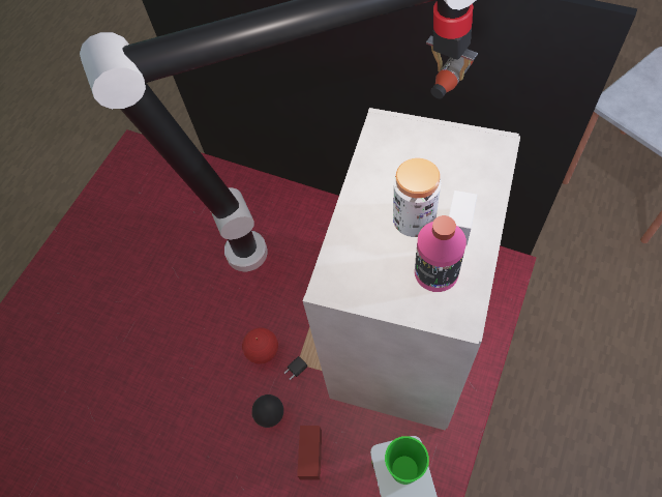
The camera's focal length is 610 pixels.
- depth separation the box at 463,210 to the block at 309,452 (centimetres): 35.8
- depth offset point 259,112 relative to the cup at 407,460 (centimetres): 76.9
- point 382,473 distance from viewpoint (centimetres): 113.2
